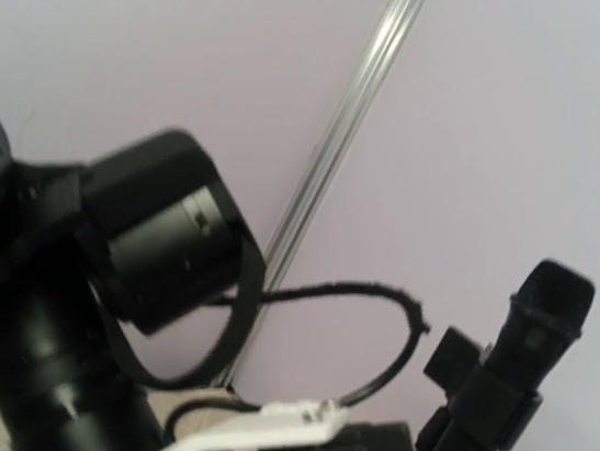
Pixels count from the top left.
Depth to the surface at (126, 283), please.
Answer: 20.0 cm
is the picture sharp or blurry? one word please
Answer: blurry
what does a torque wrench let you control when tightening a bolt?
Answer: how much torque is applied
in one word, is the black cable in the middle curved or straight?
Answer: curved
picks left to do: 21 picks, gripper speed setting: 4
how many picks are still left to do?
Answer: there are 21 picks left to do.
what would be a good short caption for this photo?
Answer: black robot parts by a pale wall
